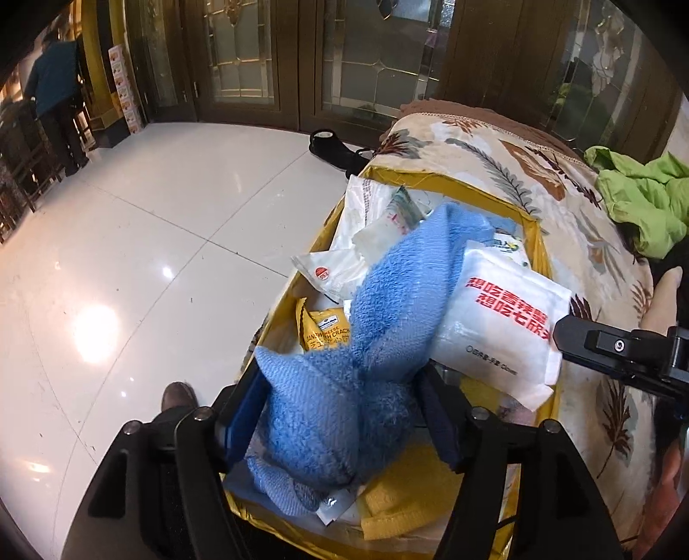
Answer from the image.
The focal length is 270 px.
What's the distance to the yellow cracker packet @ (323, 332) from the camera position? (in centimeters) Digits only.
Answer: 15.2
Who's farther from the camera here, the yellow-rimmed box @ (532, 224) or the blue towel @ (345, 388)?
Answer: yellow-rimmed box
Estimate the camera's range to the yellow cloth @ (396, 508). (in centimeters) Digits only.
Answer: 10.2
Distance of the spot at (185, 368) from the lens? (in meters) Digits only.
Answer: 0.558
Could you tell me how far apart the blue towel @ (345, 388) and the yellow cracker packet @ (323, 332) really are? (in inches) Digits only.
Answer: 2.6
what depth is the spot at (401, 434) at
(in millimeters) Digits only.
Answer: 90
